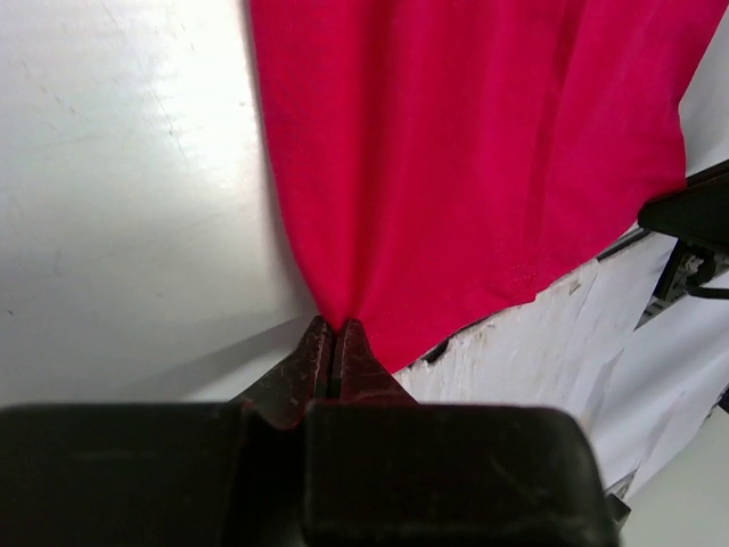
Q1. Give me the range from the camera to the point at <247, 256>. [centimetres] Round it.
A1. 13cm

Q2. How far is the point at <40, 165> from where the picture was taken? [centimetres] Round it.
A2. 9cm

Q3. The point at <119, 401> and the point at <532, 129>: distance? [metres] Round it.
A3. 0.17m

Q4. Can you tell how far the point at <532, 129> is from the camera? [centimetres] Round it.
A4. 17cm

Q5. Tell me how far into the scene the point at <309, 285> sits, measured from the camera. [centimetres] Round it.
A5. 14cm

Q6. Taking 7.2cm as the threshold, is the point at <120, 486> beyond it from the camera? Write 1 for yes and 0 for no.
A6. 0

